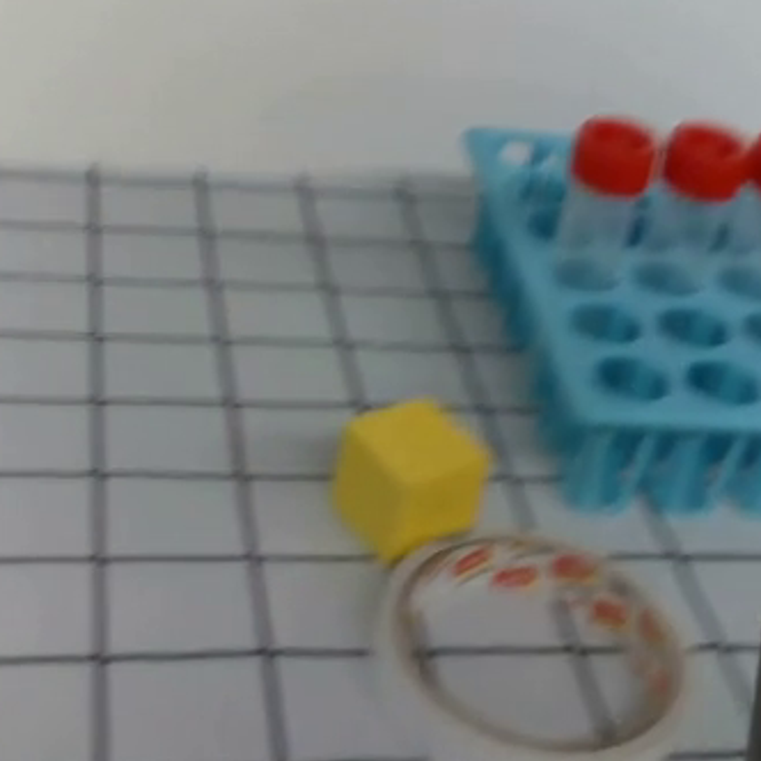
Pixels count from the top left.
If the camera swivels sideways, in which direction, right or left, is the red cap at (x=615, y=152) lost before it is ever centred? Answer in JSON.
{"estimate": "left"}
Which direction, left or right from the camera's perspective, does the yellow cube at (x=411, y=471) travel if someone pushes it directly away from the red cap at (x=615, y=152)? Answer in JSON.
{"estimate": "left"}
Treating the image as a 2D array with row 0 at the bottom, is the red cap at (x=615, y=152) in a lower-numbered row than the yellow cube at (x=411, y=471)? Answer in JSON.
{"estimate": "no"}
